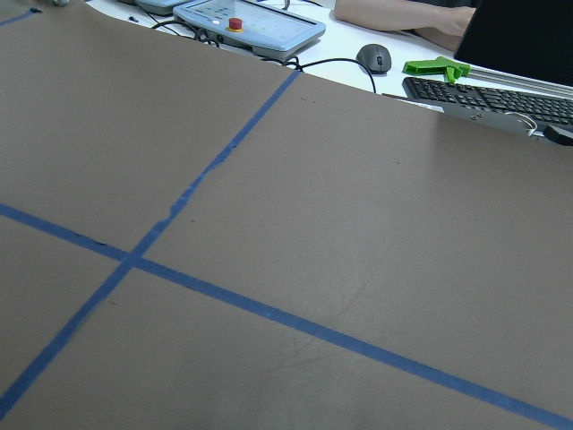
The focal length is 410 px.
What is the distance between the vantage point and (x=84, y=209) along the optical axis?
0.346m

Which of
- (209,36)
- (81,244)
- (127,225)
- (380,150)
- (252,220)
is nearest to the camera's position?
(81,244)

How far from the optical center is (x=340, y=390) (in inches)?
10.49

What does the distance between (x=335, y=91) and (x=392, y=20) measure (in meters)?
0.606

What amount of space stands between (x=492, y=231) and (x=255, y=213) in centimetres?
23.3

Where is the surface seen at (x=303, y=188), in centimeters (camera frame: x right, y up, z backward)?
(1.5, 2.5, -41.0)

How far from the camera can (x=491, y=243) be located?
1.288ft

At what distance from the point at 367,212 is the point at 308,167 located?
8.3 cm

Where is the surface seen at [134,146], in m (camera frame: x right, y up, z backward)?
(-0.154, 0.068, -0.418)

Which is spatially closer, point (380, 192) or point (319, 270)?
point (319, 270)

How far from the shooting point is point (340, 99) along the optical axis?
1.833 feet

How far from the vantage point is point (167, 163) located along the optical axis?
0.406m

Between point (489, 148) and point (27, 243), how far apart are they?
51.0 cm

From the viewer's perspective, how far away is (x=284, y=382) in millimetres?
264

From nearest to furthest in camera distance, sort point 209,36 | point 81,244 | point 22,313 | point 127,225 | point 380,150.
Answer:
point 22,313, point 81,244, point 127,225, point 380,150, point 209,36

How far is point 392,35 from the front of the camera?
1075 millimetres

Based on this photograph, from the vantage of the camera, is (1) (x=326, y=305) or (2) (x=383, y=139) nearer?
(1) (x=326, y=305)

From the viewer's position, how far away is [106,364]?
0.838 ft

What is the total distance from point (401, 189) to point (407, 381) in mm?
211

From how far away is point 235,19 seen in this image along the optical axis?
85.8 centimetres

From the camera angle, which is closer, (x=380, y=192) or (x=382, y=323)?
(x=382, y=323)

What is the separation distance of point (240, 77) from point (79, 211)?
0.308 meters

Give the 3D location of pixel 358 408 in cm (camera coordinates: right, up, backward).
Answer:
(4.4, -12.2, -25.9)
